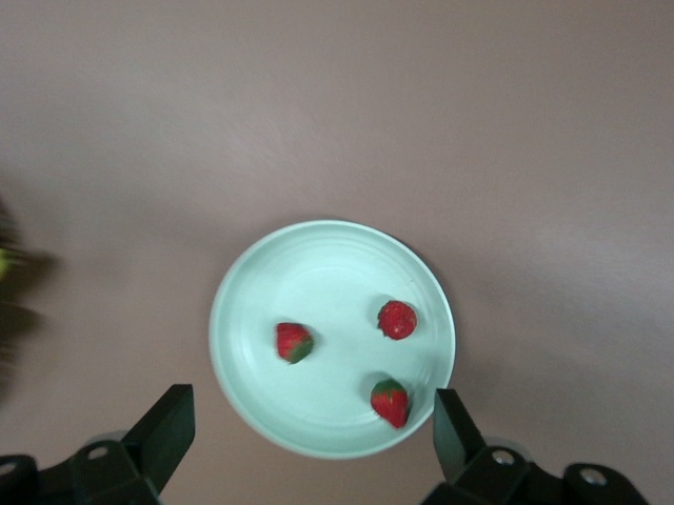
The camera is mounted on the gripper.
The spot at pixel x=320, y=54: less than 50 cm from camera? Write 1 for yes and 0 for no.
1
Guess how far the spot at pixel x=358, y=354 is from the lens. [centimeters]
35.2
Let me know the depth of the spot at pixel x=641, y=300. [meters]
0.326
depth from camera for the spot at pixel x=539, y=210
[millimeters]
326
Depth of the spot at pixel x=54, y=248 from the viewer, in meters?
0.375
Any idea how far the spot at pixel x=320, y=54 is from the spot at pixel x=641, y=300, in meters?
0.327
